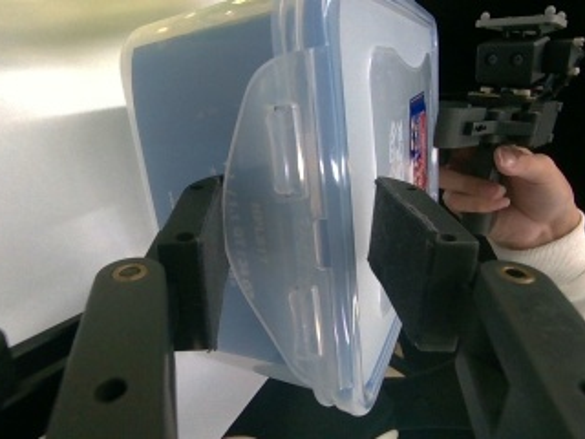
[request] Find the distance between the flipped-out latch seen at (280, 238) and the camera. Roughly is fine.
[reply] 12 centimetres
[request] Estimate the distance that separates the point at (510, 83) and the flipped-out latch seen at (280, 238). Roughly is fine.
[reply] 28 centimetres
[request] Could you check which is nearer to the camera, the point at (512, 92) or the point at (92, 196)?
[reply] the point at (92, 196)
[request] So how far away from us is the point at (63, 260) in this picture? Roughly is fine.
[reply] 12 centimetres
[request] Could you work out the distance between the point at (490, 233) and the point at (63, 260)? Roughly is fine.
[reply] 34 centimetres
